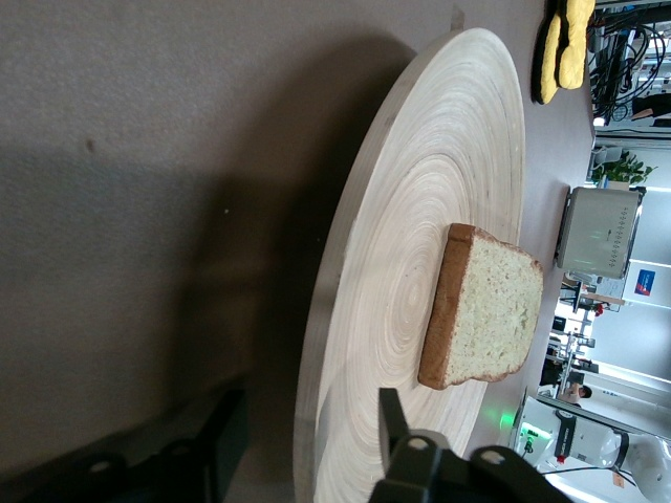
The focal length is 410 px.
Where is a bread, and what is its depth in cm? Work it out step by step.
Position in the image: (483, 319)
Edge pixels: (469, 378), (500, 241)
Size in pixels = √((500 - 469)² + (378 - 241)²) = 140 px
Physical size ≈ 10.6 cm
Distance from the camera = focal length × physical size / size in pixels = 410 × 10.6 / 140 = 31.0 cm
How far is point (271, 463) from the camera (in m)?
0.184
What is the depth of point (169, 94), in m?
0.108
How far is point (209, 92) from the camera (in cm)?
11.9
